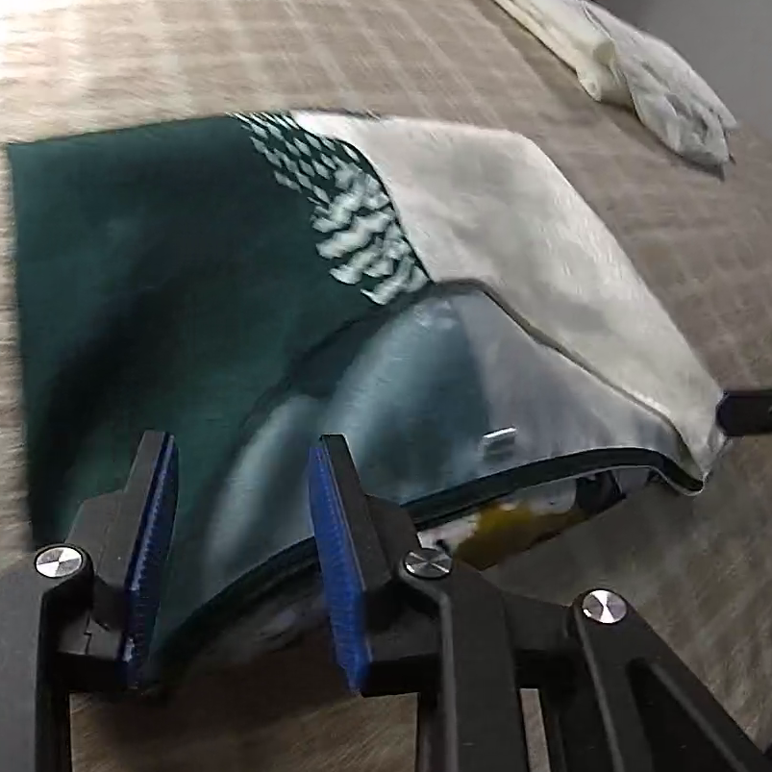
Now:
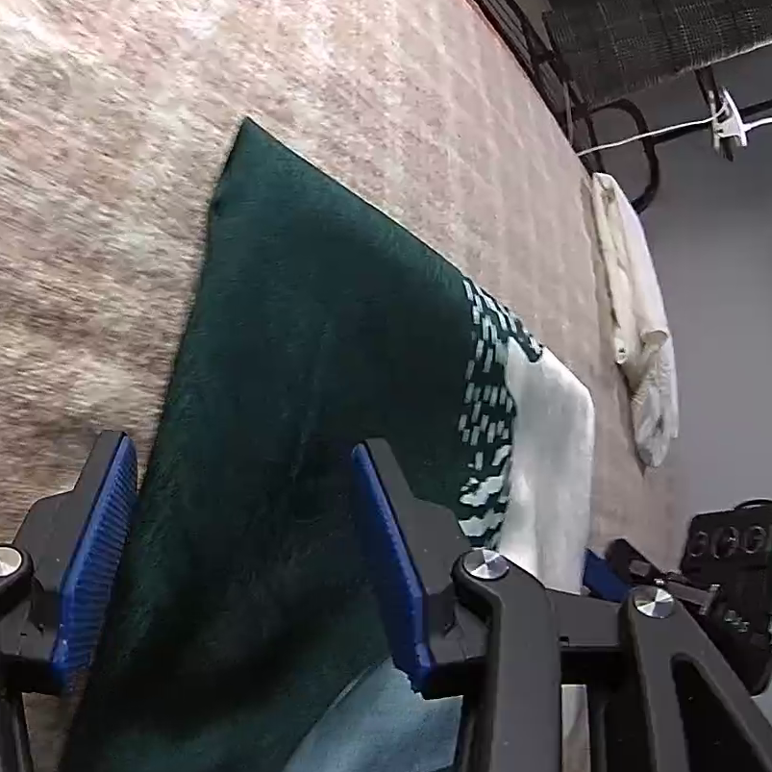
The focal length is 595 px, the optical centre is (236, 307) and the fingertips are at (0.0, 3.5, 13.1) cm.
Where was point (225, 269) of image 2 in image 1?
[29, 230]
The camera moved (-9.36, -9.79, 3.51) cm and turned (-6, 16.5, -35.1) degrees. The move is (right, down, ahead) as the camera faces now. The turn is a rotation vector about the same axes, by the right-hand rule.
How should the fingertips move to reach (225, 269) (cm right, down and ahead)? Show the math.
Match in image 1: (29, 230)
Lens distortion: small
Without the rotation = (29, 230) rotated by (6, -16.5, 35.1) degrees = (-66, -28)
Parallax in y = -28 - 269 = -297 px
Pixels from centre = -28 - 307 = -335 px
Depth = (focal length × move down - pixels from centre × move ahead) / parallax = (595 × (-9.79) - (-335) × 3.51) / (-297) = (-5825.05 - (-1175.85)) / (-297) = -4649.2 / (-297) = 15.7 cm
Right of the camera = (x - centre x) × depth / focal length = (225 - 236) × 15.7 / 595 = -0.3 cm
Down from the camera = (y - centre y) × depth / focal length = (269 - 307) × 15.7 / 595 = -1.0 cm
From the fingertips = (right, down, depth) - fingertips = (-0.3, -1.0, 15.7) - (0.0, 3.5, 13.1) = (-0.3, -4.5, 2.6) cm
Between the fingers? no
